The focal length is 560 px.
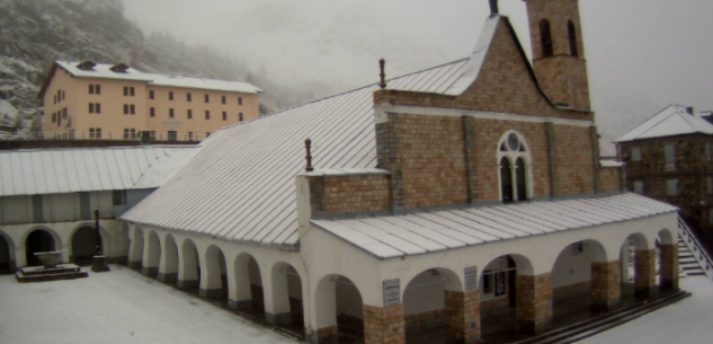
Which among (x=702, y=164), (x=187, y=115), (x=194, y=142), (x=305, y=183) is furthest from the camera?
(x=187, y=115)

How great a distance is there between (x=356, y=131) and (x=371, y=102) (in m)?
2.09

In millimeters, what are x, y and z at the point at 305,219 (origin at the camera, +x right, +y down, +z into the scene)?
(-1266, 1181, 14047)

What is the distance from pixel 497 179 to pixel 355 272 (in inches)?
279

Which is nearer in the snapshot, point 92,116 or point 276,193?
point 276,193

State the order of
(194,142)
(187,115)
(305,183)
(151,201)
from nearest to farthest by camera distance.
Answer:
1. (305,183)
2. (151,201)
3. (194,142)
4. (187,115)

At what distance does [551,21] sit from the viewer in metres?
22.9

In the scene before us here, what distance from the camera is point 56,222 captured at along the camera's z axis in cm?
2820

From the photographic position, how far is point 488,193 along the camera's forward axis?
1745 cm

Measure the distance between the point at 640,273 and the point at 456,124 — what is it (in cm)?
900

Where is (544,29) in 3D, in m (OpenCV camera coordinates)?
(7.83, -5.91, 23.41)

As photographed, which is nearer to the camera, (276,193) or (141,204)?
(276,193)

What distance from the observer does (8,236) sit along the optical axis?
27062 mm

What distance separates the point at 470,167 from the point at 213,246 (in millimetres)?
8949

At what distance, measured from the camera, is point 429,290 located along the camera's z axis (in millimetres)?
16500

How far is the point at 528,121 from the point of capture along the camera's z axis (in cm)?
1902

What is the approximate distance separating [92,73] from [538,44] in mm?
42508

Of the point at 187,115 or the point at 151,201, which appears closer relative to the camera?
the point at 151,201

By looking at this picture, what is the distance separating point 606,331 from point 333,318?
26.3 feet

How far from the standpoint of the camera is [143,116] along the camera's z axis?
54844 millimetres

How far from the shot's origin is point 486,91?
17.7 meters

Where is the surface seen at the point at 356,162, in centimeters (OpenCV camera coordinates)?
(0, -26, 1633)

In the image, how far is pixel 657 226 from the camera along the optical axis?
20.1 meters
